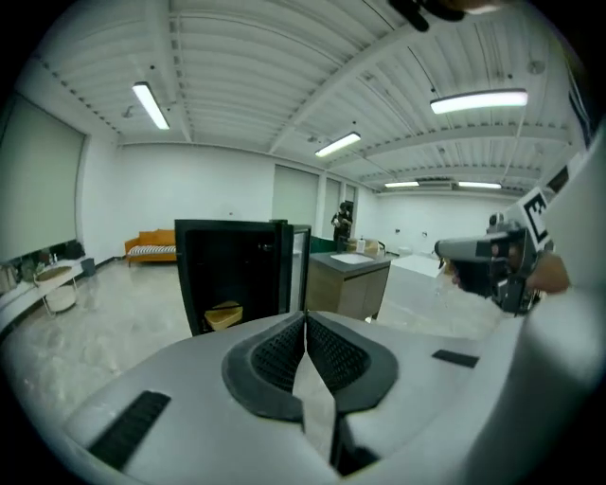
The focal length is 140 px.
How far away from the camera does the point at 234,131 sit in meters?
2.469

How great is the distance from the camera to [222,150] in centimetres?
279.8

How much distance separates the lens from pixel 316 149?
3284 millimetres

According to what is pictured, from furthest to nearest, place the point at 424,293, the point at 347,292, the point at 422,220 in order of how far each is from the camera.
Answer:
the point at 422,220 > the point at 424,293 > the point at 347,292

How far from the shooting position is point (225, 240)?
0.495 meters

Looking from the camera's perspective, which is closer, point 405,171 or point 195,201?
point 195,201

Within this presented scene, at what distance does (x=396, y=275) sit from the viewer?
6.347ft

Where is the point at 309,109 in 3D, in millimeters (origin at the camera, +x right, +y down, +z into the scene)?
(71, -1966, 1657)

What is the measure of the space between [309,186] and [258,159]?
5.571ft

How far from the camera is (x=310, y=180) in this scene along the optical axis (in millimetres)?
4281

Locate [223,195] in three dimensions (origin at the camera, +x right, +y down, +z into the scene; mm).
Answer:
(-1900, -1109, 3034)

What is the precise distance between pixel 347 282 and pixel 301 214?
11.522 ft

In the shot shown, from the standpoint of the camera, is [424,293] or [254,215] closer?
[424,293]

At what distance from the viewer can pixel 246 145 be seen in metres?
2.970

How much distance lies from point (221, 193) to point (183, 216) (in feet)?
3.330

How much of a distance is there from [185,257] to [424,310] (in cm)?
253.1

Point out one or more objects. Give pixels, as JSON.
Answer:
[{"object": "mini fridge", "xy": [237, 275]}]

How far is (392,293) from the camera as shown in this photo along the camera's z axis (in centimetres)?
196.5
